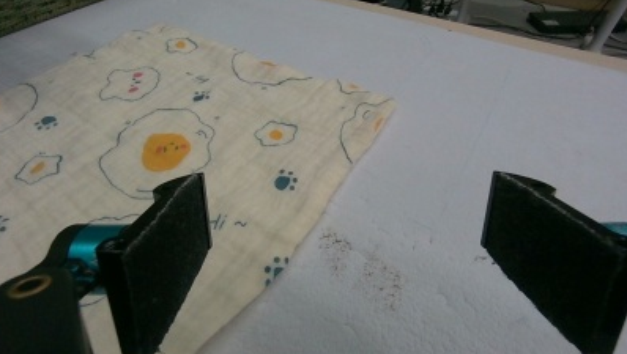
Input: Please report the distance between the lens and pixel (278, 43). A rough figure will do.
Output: 13in
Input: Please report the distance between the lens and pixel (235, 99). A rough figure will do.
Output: 11in
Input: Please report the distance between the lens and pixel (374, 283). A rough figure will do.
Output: 7in
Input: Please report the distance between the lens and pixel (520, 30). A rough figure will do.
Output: 71in
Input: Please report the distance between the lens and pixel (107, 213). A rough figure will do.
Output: 8in
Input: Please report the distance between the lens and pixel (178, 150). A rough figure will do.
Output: 9in
